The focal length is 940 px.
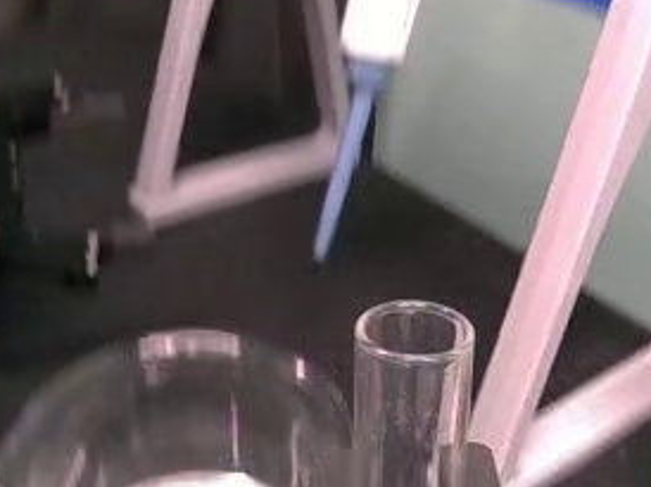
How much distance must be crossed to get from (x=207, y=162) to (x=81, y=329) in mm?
196

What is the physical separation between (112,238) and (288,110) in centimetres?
34.7

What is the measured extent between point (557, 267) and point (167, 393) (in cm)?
14.9

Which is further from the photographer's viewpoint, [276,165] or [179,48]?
[276,165]

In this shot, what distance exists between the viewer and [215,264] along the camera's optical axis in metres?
0.550

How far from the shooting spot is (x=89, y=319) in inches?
19.62

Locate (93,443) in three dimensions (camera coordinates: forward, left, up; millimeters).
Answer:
(288, 70, -60)

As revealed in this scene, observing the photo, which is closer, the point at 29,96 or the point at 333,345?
the point at 29,96

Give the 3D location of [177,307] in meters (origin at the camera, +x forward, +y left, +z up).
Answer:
(0.516, 0.081, -0.034)

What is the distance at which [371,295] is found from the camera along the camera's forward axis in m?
0.537

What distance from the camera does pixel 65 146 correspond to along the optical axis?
0.645 metres

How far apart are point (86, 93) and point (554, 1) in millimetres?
433

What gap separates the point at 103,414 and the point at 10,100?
0.198 meters

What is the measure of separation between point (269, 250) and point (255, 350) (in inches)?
10.74

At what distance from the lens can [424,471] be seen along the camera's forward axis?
0.145 m

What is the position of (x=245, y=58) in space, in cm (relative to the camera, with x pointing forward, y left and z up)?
(99.6, 8.6, 20.0)

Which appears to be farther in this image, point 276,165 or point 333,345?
point 276,165

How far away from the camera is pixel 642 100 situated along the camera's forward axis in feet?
1.050

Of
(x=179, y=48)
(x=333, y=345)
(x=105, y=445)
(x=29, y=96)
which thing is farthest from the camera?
(x=179, y=48)

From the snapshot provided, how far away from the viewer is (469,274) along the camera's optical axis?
0.560 m

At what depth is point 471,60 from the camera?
960 millimetres

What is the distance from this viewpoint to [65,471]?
10.88 inches

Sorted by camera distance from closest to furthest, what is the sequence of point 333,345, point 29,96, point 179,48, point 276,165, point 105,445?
point 105,445 < point 29,96 < point 333,345 < point 179,48 < point 276,165
